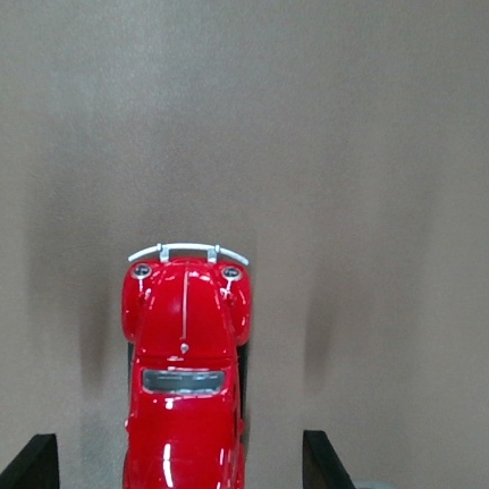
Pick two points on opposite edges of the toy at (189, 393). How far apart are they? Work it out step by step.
Real span ~ 3.9 cm
Edge pixels: (129, 393), (243, 393)
Span in pixels = 243 - 129 = 114 px
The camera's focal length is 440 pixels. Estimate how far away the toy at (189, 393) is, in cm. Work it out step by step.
Distance = focal length * real span / span in pixels = 440 * 3.9 / 114 = 15.1 cm
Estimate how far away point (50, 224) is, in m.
0.17
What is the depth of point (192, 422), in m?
0.14
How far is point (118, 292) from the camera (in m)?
0.17
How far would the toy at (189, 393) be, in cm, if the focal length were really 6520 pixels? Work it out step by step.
Distance = focal length * real span / span in pixels = 6520 * 3.9 / 114 = 223.1 cm
